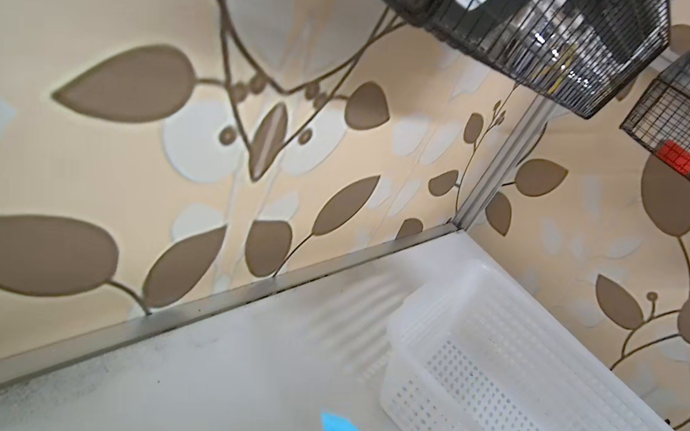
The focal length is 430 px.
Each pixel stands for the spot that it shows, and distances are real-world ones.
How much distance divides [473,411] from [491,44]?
0.407 metres

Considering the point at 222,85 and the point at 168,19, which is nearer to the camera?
the point at 168,19

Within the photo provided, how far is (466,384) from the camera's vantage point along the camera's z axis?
0.518 metres

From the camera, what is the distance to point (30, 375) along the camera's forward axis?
0.331m

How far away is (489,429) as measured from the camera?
47.9cm

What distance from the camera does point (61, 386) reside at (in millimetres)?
331

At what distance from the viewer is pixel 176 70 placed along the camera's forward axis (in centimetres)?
30.5

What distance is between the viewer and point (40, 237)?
30.9cm

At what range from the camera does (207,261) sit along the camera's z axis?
449 mm

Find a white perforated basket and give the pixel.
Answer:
(521, 396)

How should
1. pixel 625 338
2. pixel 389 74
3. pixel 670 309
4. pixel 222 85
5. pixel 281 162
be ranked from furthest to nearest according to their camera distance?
1. pixel 625 338
2. pixel 670 309
3. pixel 389 74
4. pixel 281 162
5. pixel 222 85

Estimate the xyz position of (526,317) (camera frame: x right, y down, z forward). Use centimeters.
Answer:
(24.1, 12.6, 53.6)

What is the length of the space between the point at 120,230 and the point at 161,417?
0.146 meters

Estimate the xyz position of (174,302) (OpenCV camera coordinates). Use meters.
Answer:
(-0.177, 0.088, 0.451)

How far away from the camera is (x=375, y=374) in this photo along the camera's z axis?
18.68 inches

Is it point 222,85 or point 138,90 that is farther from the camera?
point 222,85

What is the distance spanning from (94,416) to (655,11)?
1.727 ft

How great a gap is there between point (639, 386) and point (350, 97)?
754 millimetres
